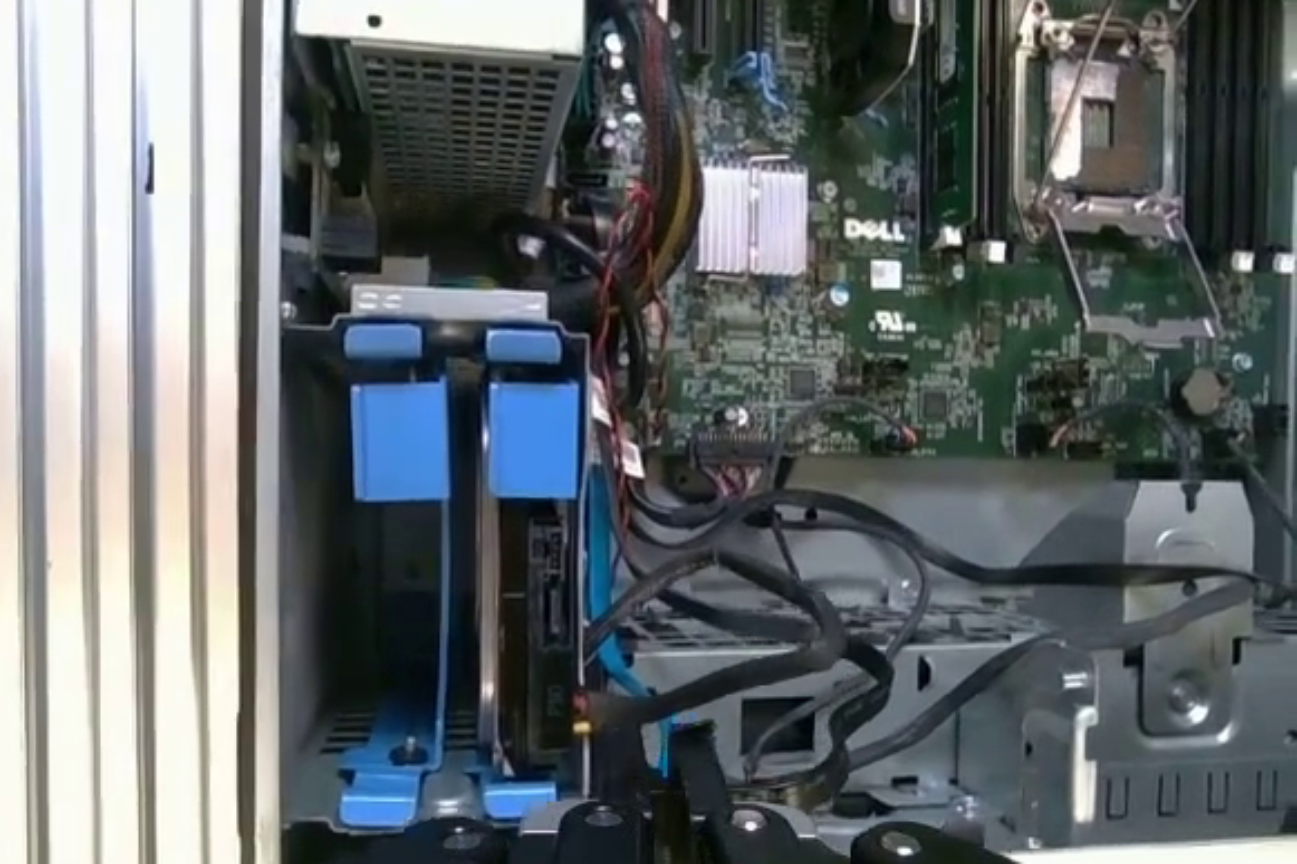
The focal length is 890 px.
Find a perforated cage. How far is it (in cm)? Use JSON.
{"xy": [465, 123], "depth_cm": 23.1}
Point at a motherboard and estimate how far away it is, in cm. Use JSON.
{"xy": [882, 257], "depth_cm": 35.9}
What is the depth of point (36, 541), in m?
0.325
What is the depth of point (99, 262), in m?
0.330
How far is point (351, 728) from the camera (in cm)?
25.0
